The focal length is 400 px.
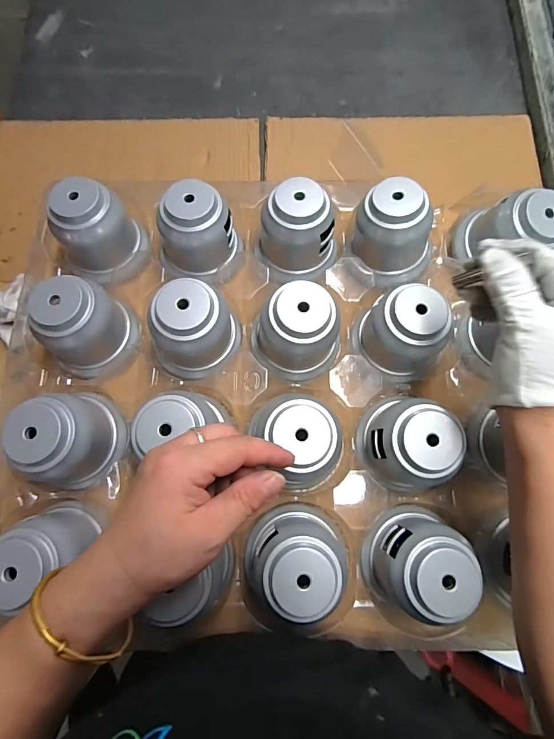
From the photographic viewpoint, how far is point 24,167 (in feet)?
1.941

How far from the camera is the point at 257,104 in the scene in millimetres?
650

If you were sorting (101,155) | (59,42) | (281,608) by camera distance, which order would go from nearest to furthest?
1. (281,608)
2. (101,155)
3. (59,42)

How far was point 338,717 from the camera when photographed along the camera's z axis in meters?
0.185

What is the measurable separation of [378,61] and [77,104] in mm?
495

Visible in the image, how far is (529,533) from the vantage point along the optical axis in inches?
9.99

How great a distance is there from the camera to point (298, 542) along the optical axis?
1.024 ft

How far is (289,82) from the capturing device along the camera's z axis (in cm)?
66.3

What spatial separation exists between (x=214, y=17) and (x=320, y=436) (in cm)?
77.8

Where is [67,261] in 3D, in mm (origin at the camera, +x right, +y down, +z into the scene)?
(-229, -118, 440)

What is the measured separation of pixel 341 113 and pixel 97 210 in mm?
457

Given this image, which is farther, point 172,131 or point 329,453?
point 172,131

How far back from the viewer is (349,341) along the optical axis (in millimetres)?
420

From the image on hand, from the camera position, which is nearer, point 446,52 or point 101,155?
point 101,155

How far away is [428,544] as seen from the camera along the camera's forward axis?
311 mm

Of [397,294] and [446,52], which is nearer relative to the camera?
[397,294]

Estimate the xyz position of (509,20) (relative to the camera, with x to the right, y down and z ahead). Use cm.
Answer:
(40.7, -60.9, 70.6)

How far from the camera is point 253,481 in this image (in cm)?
23.4

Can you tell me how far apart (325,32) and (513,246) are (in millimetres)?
664

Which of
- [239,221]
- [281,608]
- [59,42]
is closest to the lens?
[281,608]

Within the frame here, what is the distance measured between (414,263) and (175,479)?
0.338 m

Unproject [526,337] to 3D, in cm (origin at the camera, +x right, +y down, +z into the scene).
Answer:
(14.9, -1.9, 24.1)

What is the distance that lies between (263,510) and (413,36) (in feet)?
2.655
